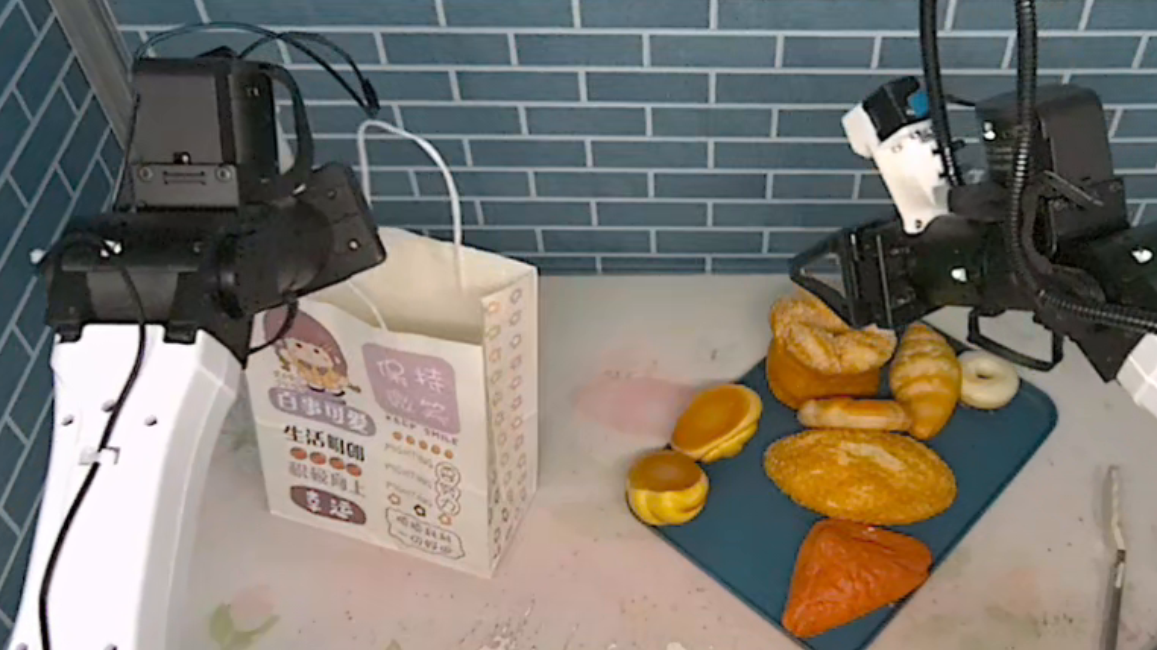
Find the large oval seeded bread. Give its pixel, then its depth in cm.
(814, 474), 101.9 cm
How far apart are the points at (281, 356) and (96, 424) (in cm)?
42.9
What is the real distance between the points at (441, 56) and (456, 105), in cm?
5.7
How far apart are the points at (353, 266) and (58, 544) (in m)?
0.271
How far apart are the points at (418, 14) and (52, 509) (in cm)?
70.2
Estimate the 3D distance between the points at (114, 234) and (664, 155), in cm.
72.5
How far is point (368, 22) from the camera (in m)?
1.047
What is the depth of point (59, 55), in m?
1.024
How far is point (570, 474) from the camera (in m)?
1.088
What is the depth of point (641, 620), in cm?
98.4
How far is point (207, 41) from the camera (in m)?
1.057
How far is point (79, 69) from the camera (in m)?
1.042
